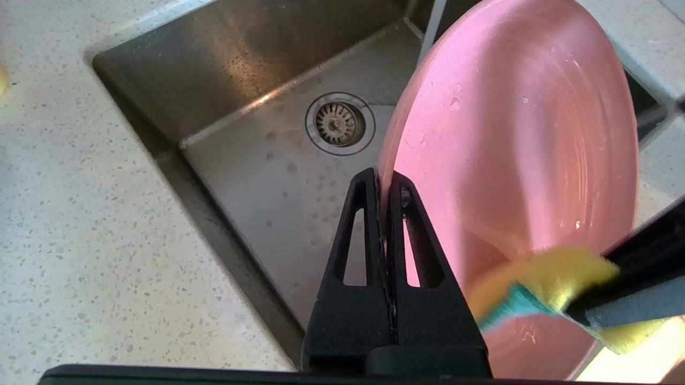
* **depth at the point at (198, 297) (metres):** 0.276
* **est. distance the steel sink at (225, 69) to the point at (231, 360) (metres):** 0.373
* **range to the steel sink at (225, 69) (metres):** 0.478
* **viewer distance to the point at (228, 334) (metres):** 0.273
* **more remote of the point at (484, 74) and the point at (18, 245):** point at (18, 245)
